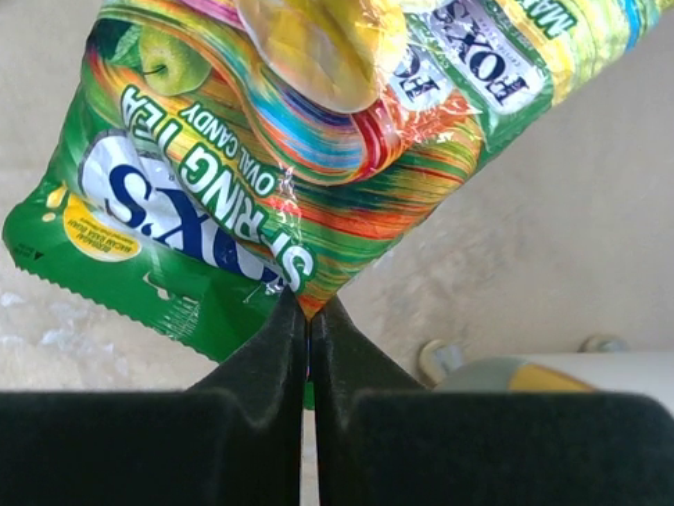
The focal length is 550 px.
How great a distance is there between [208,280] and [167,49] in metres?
0.060

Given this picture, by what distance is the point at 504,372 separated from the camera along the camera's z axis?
24.3cm

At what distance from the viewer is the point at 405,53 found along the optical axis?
0.104 meters

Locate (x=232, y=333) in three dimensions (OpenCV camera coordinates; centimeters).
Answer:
(-2.7, 2.1, 14.2)

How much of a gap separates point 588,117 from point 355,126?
28.2cm

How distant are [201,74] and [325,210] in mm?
46

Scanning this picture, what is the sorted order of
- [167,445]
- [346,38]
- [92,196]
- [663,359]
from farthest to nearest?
[663,359], [92,196], [346,38], [167,445]

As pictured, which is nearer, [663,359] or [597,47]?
[597,47]

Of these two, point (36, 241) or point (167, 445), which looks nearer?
point (167, 445)

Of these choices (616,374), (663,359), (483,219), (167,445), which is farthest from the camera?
(483,219)

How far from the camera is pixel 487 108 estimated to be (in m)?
0.106

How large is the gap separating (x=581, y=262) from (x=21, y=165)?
0.329 m

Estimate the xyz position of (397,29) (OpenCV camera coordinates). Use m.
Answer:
(0.012, -0.043, 0.103)

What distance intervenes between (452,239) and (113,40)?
0.229 meters

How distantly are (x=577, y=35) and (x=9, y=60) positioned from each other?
22.7cm

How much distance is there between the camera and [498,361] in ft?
0.832

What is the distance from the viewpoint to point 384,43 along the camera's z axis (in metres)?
0.103

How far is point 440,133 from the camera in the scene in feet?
0.351

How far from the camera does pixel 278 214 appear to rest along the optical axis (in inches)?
4.71

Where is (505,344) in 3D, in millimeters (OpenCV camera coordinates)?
(107, 58, 353)

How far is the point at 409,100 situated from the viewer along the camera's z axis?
105 mm

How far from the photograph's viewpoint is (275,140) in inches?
4.63

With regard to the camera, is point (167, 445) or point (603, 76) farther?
point (603, 76)
